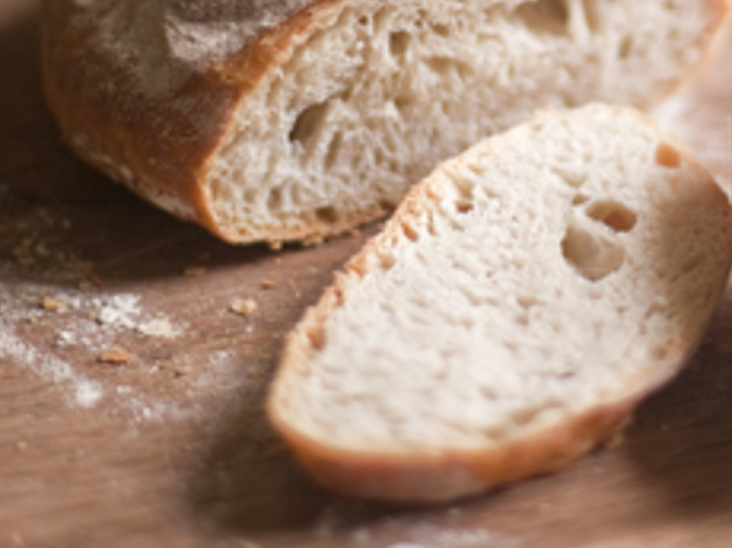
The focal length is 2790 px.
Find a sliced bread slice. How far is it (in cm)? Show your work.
Location: (507, 310)
Edges: (300, 460), (704, 167)
Span in the image = √((704 − 300)² + (460 − 167)²) = 499 px
Actual span ≈ 10.5 cm
Distance = focal length × actual span / span in the image = 2790 × 10.5 / 499 = 58.7 cm
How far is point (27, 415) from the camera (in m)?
0.580
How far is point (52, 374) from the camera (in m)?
0.592
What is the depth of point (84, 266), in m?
0.627
